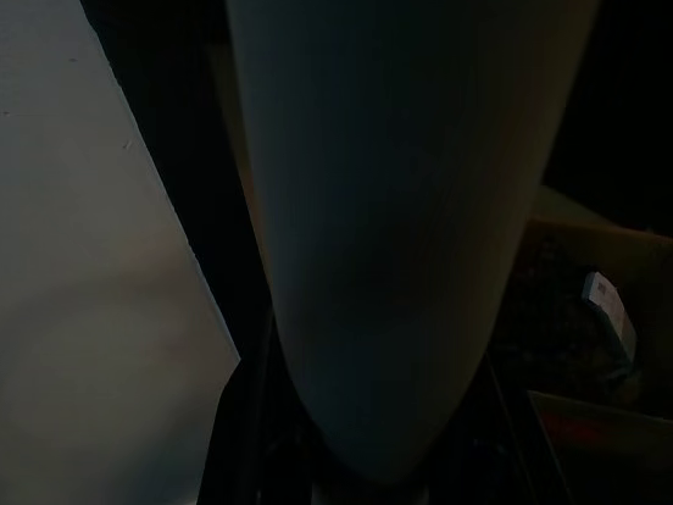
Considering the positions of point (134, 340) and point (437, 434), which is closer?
point (437, 434)

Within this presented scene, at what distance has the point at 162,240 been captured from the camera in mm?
256

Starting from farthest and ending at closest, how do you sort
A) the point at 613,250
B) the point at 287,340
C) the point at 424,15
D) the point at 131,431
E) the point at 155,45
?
the point at 613,250
the point at 131,431
the point at 155,45
the point at 287,340
the point at 424,15

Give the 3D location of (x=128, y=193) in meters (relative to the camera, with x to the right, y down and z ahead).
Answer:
(-0.095, -0.027, 0.226)

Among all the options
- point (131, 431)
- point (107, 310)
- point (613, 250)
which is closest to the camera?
point (107, 310)

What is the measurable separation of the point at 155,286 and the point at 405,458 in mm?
237

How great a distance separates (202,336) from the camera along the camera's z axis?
331mm

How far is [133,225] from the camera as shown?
242 mm

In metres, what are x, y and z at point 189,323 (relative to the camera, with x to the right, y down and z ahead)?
(-0.093, 0.045, 0.316)

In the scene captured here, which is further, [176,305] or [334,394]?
[176,305]

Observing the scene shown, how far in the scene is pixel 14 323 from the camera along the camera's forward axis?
25.9cm

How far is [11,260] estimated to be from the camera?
0.230m

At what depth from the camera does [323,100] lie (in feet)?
0.164

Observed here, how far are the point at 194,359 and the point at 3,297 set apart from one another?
0.133m

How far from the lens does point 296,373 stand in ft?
0.221

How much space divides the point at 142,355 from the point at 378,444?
0.290 meters

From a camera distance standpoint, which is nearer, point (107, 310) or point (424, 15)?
point (424, 15)

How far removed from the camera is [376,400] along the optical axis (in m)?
0.062

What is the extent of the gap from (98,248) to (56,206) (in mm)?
32

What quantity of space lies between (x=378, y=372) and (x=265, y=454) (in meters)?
0.018

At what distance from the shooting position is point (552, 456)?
65 millimetres

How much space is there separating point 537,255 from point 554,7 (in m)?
0.739

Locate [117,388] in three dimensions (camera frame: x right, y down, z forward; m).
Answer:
(-0.149, 0.093, 0.338)
